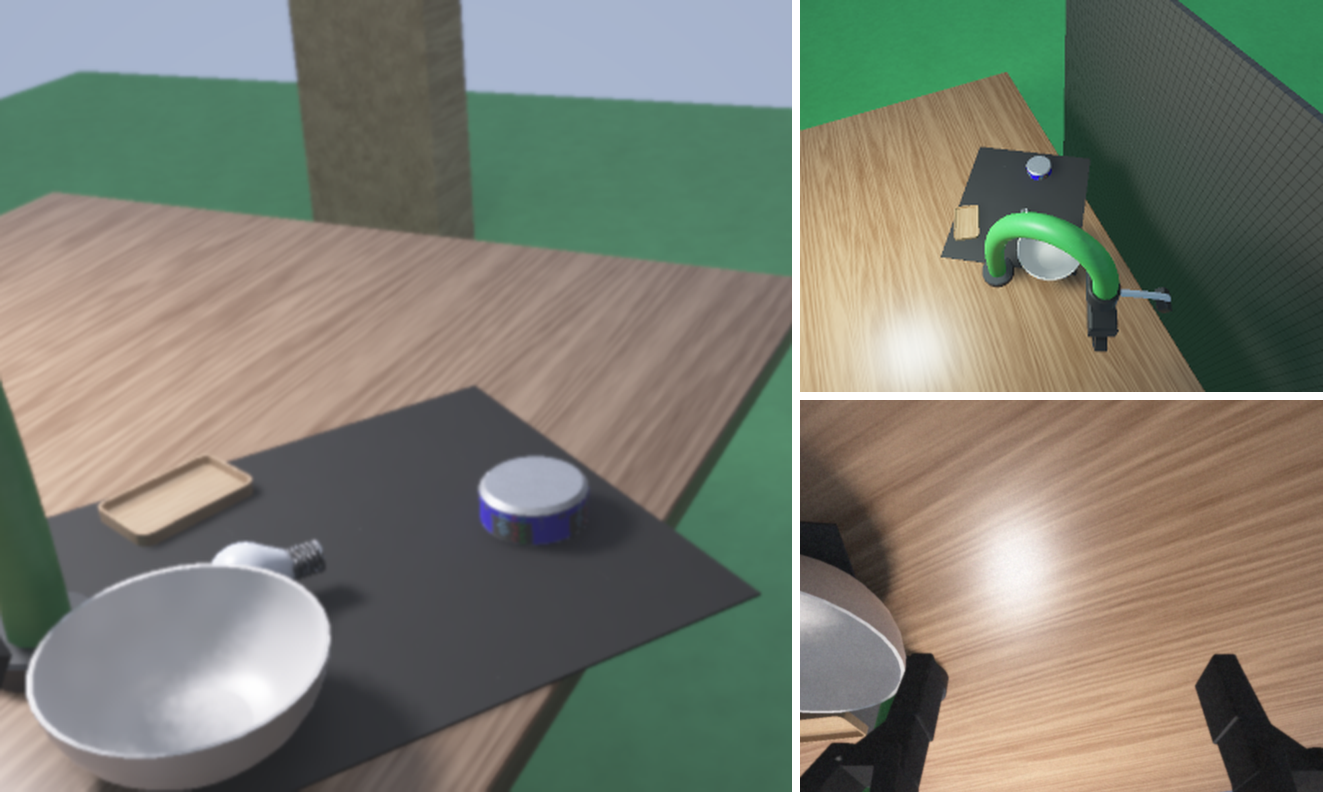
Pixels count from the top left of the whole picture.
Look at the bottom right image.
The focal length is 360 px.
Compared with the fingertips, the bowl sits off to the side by 9.0 inches left.
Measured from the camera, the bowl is 13.9 inches away.
